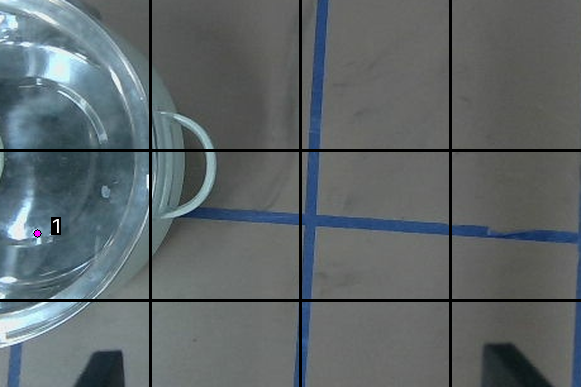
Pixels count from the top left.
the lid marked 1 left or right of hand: left
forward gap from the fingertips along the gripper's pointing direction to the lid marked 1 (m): 0.233
